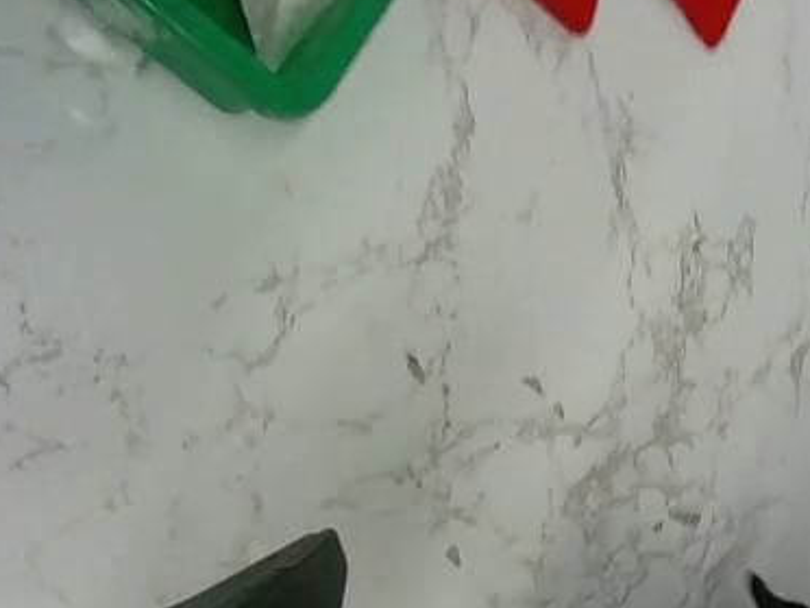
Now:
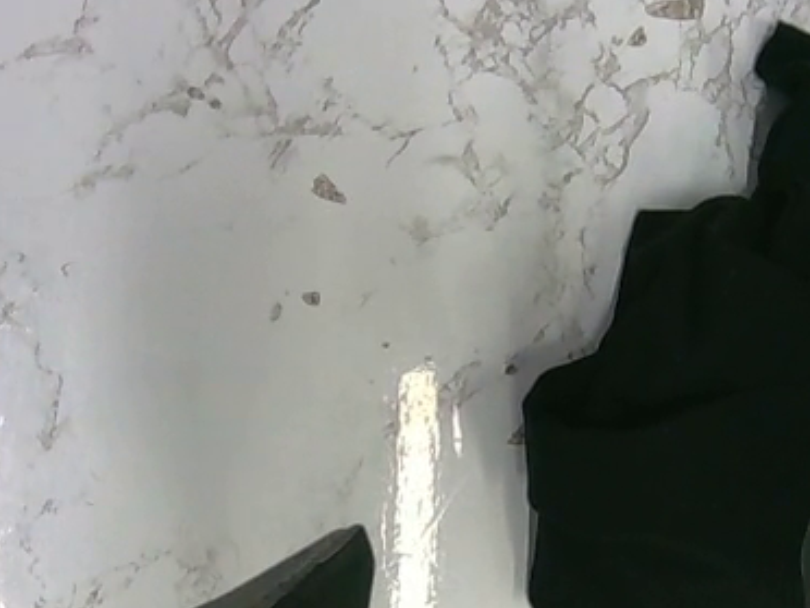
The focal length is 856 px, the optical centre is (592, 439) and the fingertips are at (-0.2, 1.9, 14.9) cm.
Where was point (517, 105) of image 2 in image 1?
[577, 543]
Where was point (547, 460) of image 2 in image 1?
out of view
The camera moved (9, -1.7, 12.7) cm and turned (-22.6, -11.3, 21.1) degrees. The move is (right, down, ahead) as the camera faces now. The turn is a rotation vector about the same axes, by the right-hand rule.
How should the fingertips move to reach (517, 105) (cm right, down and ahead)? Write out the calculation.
In image 1: (577, 543)
Lens distortion: small
Without the rotation = (577, 543) rotated by (22.6, 11.3, -21.1) degrees = (724, 170)
Parallax in x = 724 − 517 = 207 px
Pixels from centre = 724 − 592 = 132 px
Depth = (focal length × move right − pixels from centre × move ahead) / parallax = (856 × 9 − 132 × 12.7) / 207 = (7704 − 1676.4) / 207 = 6027.6 / 207 = 29.1 cm
Right of the camera = (x − centre x) × depth / focal length = (517 − 592) × 29.1 / 856 = -2.5 cm
Down from the camera = (y − centre y) × depth / focal length = (105 − 439) × 29.1 / 856 = -11.4 cm
From the fingertips = (right, down, depth) − fingertips = (-2.5, -11.4, 29.1) − (-0.2, 1.9, 14.9) = (-2.3, -13.3, 14.2) cm
Would closing now pinch that exact spot? no
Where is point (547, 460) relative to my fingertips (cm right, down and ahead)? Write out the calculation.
In image 1: out of view, so can't triangulate
Depth by eye ≈ 28.3 cm
Right of the camera = (x − centre x) × depth / focal length = (547 − 592) × 28.3 / 856 = -1.5 cm
Down from the camera = (y − centre y) × depth / focal length = (460 − 439) × 28.3 / 856 = 0.7 cm
From the fingertips = (right, down, depth) − fingertips = (-1.5, 0.7, 28.3) − (-0.2, 1.9, 14.9) = (-1.3, -1.2, 13.4) cm
Would closing now pinch that exact spot? no
